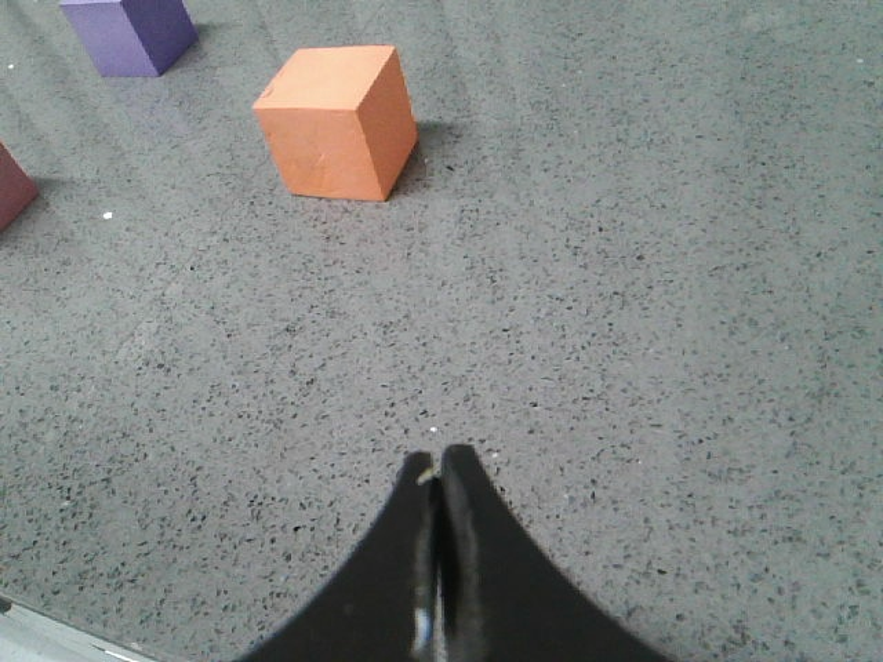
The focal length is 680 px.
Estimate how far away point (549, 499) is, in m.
0.248
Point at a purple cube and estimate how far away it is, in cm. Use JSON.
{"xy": [133, 37], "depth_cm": 51.2}
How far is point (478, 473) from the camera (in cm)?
10.2
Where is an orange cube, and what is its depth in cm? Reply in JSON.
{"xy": [335, 117], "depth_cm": 34.3}
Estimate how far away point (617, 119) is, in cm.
38.9
